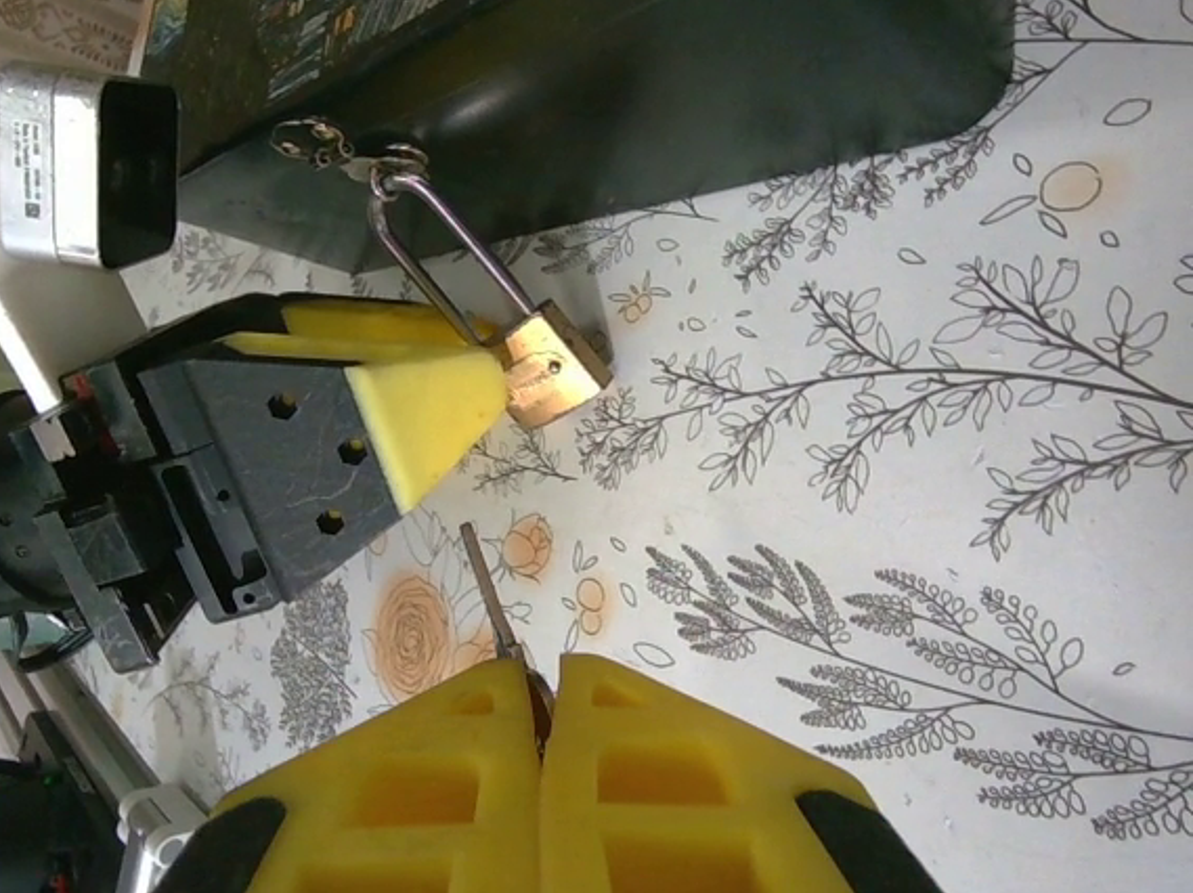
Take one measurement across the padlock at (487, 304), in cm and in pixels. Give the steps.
True size ≈ 7.4 cm
Endpoints: (376, 170), (573, 407)
Size in the image = sqrt((573 - 376)^2 + (407 - 170)^2) = 308 px
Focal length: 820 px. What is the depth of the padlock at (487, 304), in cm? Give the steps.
Depth = focal length * true size / size in the image = 820 * 7.4 / 308 = 19.7 cm
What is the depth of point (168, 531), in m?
0.181
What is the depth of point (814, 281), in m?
0.171
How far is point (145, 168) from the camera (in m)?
0.195
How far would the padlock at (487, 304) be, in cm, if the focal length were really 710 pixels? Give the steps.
Depth = focal length * true size / size in the image = 710 * 7.4 / 308 = 17.1 cm
